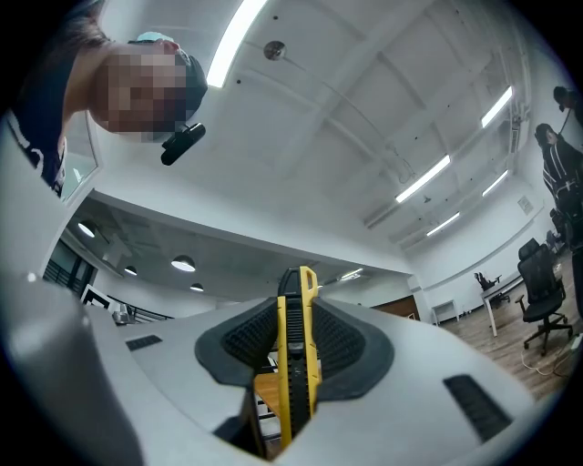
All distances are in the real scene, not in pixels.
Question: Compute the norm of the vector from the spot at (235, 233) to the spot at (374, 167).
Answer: 302 centimeters

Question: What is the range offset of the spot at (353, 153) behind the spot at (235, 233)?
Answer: 79 centimeters

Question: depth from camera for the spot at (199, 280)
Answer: 568 centimeters

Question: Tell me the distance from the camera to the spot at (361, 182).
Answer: 290 centimeters

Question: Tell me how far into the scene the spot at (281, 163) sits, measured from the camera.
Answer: 261 centimeters

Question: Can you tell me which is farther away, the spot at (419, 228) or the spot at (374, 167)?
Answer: the spot at (419, 228)

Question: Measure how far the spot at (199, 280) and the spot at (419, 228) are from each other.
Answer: 953 centimeters

